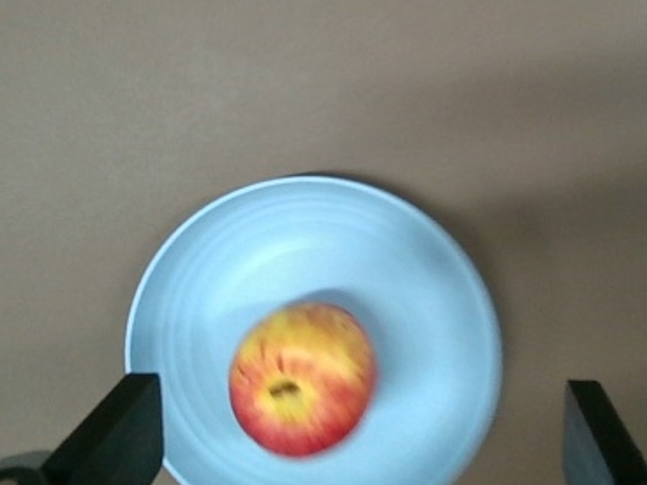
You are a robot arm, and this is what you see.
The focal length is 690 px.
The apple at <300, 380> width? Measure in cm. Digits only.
7.0
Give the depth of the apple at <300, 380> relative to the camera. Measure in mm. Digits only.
324
